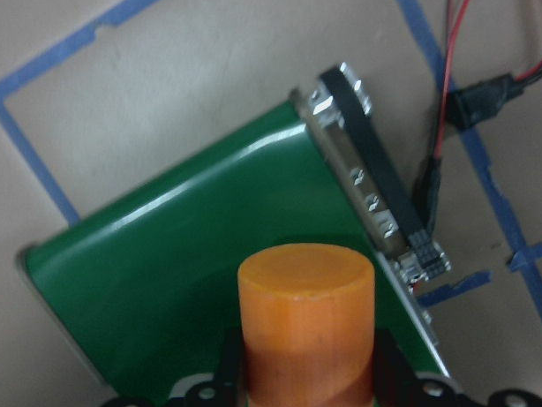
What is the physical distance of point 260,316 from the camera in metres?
0.126

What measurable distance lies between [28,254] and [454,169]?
0.676ft

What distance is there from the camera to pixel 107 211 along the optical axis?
0.531 feet

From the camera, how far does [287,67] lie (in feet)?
0.701

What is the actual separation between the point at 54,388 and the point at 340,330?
266 millimetres

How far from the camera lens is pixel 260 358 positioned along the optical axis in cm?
12.8

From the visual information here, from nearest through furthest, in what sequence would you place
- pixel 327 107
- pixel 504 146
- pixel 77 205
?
pixel 327 107
pixel 504 146
pixel 77 205

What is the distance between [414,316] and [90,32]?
0.714 feet

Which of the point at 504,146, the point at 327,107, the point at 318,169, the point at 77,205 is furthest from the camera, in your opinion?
the point at 77,205

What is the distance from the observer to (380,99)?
0.696 ft

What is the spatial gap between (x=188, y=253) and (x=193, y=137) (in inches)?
3.44

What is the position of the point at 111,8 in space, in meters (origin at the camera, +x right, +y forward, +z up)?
(-0.085, 0.219, 0.104)

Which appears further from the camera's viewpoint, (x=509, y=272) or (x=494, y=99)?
(x=509, y=272)

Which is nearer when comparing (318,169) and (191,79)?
(318,169)

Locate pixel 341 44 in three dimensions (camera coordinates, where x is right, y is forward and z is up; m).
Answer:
(0.036, 0.207, 0.081)

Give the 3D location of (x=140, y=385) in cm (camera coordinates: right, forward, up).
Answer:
(-5.6, 17.6, -7.8)

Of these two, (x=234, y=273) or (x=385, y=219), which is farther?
(x=385, y=219)

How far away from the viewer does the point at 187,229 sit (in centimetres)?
16.1

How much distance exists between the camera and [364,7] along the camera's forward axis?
0.203 metres

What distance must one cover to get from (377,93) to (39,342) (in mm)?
276

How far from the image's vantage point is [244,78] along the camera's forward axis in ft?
0.716

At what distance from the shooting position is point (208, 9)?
213 mm

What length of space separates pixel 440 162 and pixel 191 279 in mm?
142
